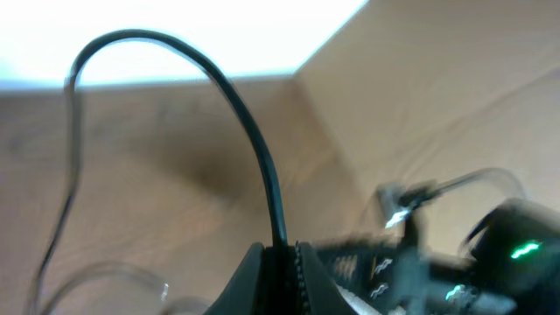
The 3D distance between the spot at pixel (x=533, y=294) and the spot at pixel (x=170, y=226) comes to 50.4 centimetres.
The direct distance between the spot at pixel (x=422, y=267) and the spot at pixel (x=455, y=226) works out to 64.7 centimetres.
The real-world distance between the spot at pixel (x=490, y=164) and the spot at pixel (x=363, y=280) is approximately 66.0 centimetres.
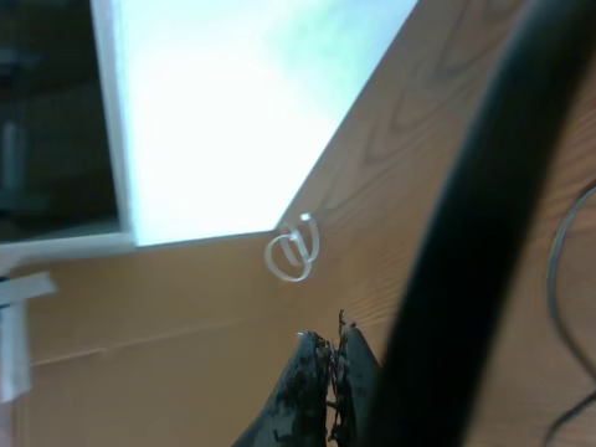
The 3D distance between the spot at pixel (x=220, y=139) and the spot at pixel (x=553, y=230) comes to 51.7 centimetres.
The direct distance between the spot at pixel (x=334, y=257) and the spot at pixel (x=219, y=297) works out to 36.2 centimetres.
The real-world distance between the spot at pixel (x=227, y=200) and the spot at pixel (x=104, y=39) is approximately 46.2 centimetres.
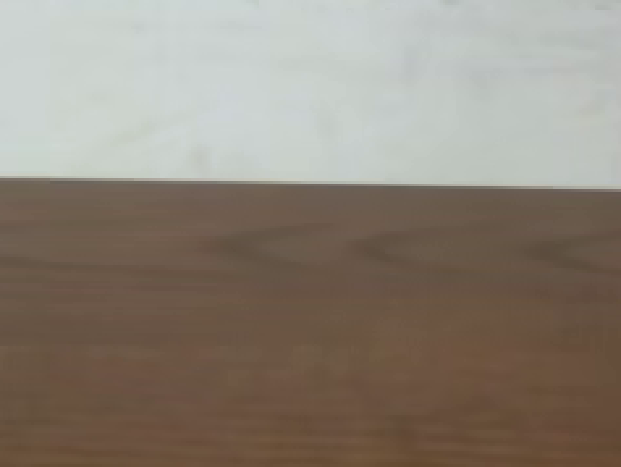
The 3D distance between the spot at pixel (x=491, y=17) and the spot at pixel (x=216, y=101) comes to 19.4 centimetres.
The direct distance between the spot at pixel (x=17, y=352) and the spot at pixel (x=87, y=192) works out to 19.4 centimetres.
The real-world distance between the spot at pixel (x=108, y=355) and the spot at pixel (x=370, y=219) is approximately 21.4 centimetres.
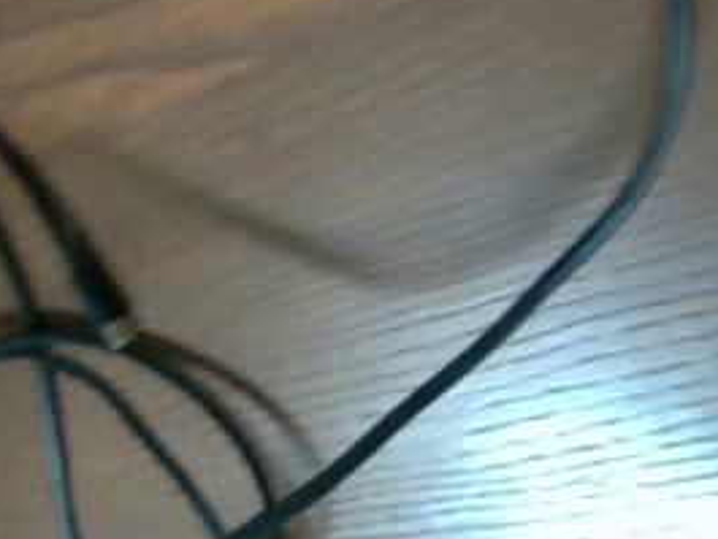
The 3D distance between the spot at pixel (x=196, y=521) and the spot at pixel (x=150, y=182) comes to 10.5 centimetres.
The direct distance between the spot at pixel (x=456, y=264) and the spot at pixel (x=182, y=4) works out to 9.6 centimetres.
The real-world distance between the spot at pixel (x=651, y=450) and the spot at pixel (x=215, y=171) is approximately 13.4 centimetres.
